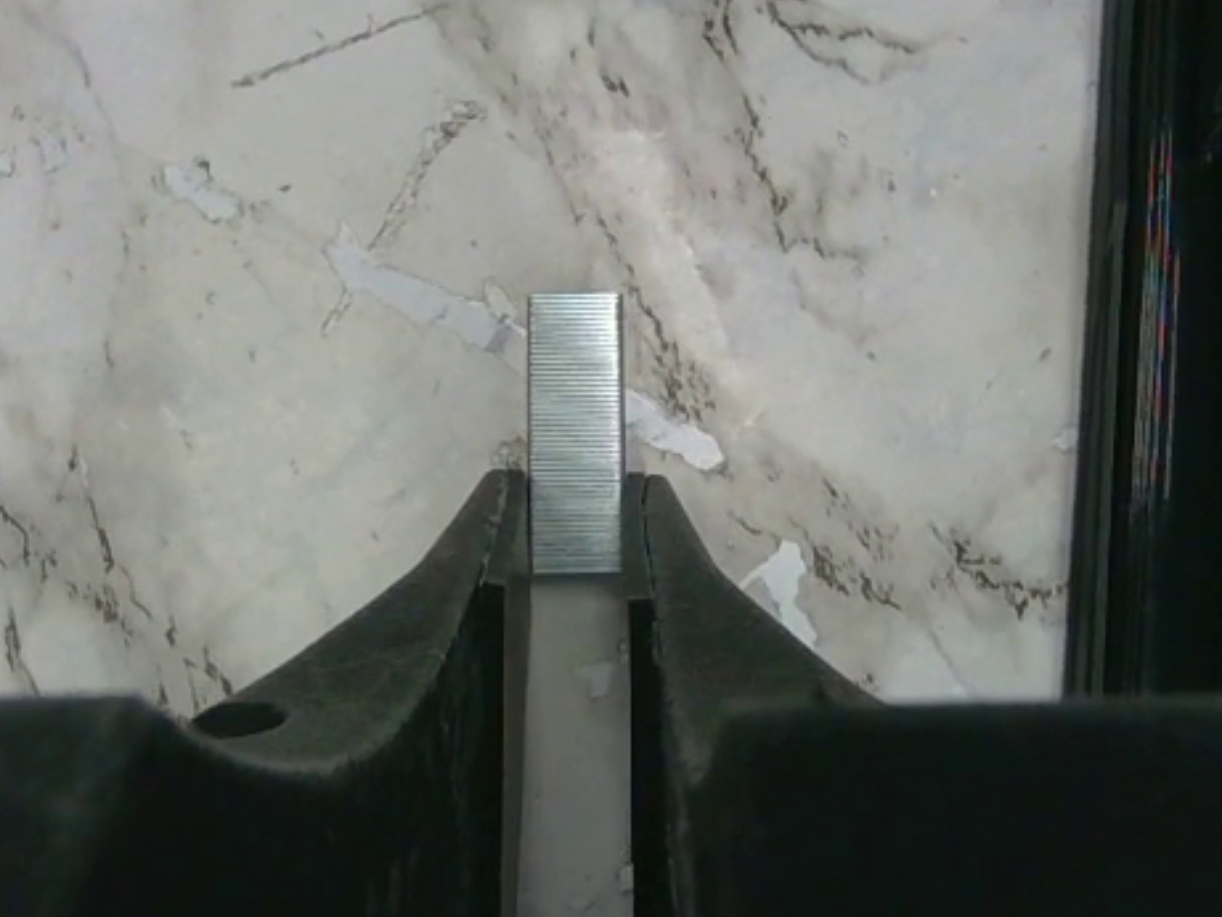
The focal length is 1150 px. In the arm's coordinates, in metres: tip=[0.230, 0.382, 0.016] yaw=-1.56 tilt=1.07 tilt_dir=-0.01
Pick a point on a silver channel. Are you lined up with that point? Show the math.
Silver channel: pixel (576, 465)
Spot straight below the gripper: (587, 502)
Error right in the picture ≈ -0.001 m
Error up in the picture ≈ 0.005 m
Picture right, in the arm's axes = (cos(yaw), sin(yaw)) = (cos(-1.56), sin(-1.56)) = (0.011, -1.000)
Picture up, in the arm's axes = (-sin(yaw), cos(yaw)) = (1.000, 0.011)
Move = error right * picture right + error up * picture up = -0.001 * (0.011, -1.000) + 0.005 * (1.000, 0.011) = (0.005, 0.001) m
Goal = tip + move = (0.230, 0.382) + (0.005, 0.001) = (0.235, 0.383) m
Length of the move = sqrt(0.005^2 + 0.001^2) = 0.005 m
Lined up (within 0.02 m)? 0.005 < 0.02, so yes
